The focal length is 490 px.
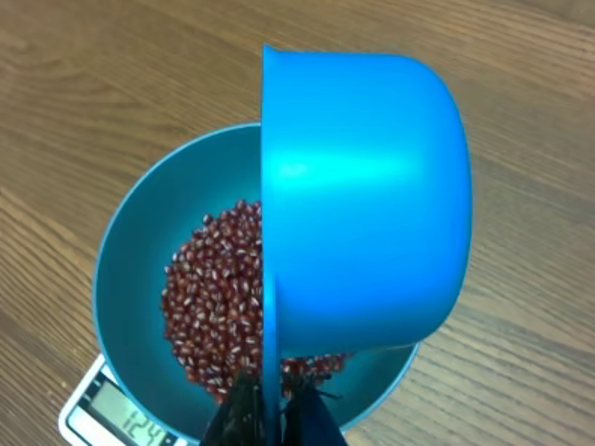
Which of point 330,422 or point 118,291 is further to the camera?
point 118,291

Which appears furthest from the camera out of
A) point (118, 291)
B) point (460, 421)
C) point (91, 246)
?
point (91, 246)

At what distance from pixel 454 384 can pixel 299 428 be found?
0.269 metres

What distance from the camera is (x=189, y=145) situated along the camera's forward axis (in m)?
0.267

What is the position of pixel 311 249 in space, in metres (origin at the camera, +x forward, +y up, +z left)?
(0.094, -0.005, -0.003)

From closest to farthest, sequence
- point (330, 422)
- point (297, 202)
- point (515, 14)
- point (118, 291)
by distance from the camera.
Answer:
point (330, 422) → point (297, 202) → point (118, 291) → point (515, 14)

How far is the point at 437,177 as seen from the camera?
9.8 centimetres

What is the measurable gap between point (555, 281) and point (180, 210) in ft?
0.830

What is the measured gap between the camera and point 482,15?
424 millimetres

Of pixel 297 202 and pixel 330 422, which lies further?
pixel 297 202

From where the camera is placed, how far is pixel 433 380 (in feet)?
1.025

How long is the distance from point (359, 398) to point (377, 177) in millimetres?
174

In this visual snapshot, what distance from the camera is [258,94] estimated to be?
0.406 meters

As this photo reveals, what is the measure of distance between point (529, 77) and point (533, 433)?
0.879 feet

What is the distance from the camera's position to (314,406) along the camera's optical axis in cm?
7.8

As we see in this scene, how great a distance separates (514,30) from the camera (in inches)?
16.36

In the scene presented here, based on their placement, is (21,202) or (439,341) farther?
(21,202)

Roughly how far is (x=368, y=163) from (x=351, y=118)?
10mm

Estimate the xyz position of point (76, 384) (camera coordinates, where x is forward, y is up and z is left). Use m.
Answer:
(0.323, -0.109, 0.149)

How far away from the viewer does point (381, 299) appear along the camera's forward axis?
100 mm

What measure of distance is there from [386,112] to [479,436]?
0.268m

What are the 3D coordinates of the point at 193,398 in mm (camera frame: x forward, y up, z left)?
(262, -95, 56)

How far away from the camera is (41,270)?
35.6 centimetres
